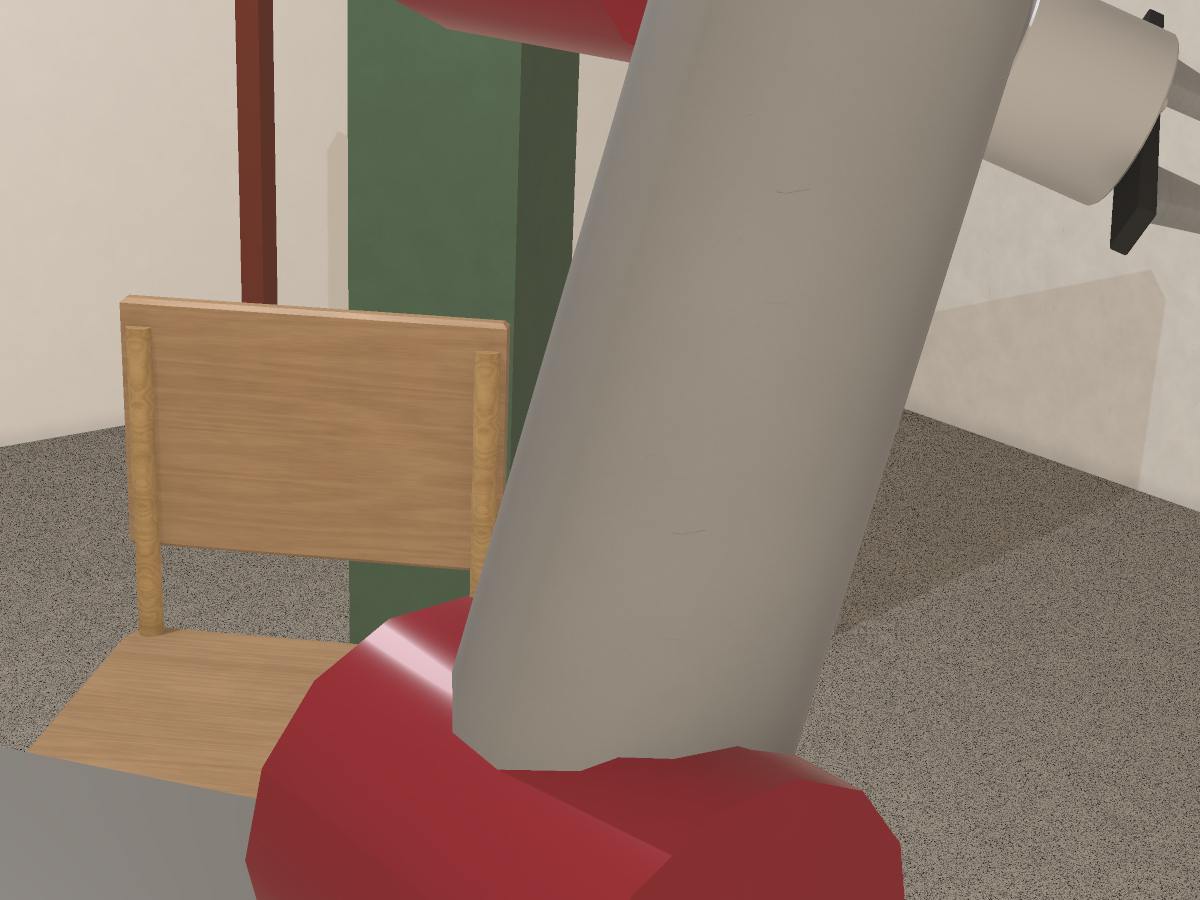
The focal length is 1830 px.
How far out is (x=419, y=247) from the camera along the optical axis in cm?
282.8

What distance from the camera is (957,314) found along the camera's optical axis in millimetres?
4381

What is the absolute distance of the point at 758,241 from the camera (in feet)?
1.241

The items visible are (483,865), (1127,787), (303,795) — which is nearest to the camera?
(483,865)

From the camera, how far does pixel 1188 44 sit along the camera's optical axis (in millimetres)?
3772

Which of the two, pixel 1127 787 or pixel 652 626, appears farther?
pixel 1127 787

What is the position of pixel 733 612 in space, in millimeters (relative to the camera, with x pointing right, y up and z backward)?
(28, -35, -389)

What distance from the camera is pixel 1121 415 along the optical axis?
4.061 m

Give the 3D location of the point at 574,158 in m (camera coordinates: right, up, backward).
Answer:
(-0.042, 0.479, -3.005)

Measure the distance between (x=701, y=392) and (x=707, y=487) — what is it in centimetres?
2.0

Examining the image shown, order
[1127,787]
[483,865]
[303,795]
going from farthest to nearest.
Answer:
1. [1127,787]
2. [303,795]
3. [483,865]

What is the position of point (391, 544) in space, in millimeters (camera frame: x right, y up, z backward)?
(-230, -104, -2015)

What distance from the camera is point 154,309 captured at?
1957 mm

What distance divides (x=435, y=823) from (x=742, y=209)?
148mm

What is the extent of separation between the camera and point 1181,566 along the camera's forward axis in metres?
3.642

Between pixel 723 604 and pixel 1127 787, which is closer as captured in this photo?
pixel 723 604

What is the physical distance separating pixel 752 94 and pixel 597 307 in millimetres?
57

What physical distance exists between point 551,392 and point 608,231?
0.124ft

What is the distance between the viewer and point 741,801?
14.76 inches

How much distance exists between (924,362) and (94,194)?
6.541ft

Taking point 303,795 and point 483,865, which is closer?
point 483,865

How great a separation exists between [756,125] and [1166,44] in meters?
0.246

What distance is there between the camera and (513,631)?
0.402m
